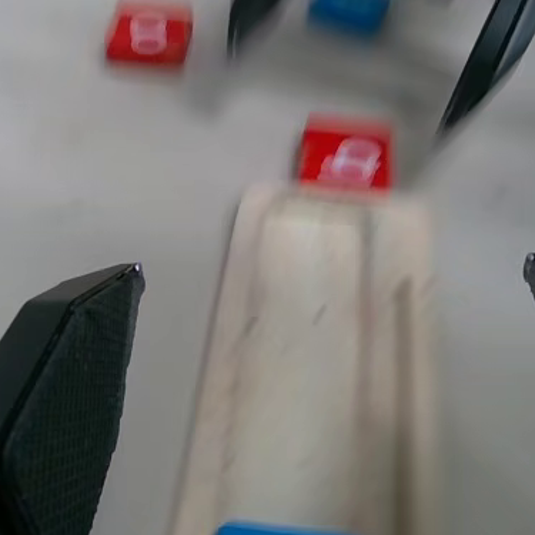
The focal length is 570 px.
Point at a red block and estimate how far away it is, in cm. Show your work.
Pixel: (149, 33)
Endpoints: (108, 29), (191, 36)
Apparent size = √((191 - 108)² + (36 - 29)²) = 83 px
Actual size ≈ 3.2 cm
Distance = focal length · actual size / apparent size = 570 · 3.2 / 83 = 22.0 cm
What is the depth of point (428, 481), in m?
0.133
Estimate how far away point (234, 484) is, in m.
0.132
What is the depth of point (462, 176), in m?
0.194
